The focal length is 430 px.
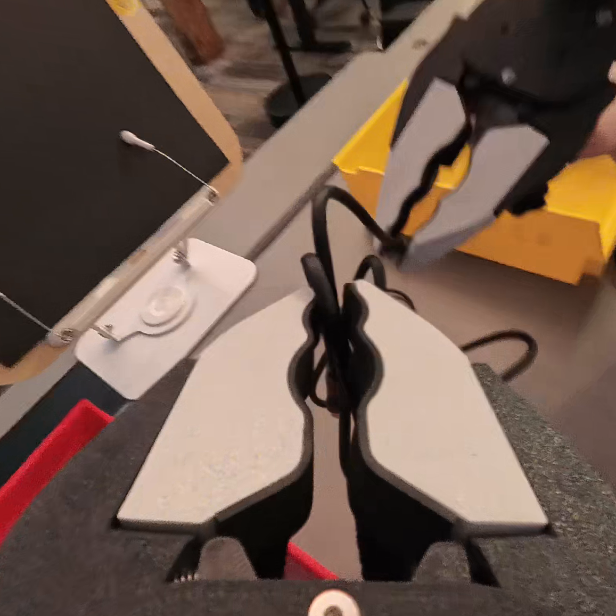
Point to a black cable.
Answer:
(322, 228)

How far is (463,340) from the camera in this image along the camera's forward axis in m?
0.422

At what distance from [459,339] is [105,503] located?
0.403m

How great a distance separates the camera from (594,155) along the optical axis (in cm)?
22.5

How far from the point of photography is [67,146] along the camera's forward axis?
15.56 inches

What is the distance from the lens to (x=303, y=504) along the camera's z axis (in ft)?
0.245

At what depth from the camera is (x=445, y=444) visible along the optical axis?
0.074 meters

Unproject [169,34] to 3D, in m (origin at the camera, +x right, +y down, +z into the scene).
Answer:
(-1.095, -2.204, 3.631)

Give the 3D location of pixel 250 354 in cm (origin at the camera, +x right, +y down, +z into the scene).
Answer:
(-1.2, 1.1, 9.8)

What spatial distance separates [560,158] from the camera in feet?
0.629

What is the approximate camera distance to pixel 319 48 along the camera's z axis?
8.294 ft

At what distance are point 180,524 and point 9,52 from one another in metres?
0.446

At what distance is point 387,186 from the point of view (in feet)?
0.751

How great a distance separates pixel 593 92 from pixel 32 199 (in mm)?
410
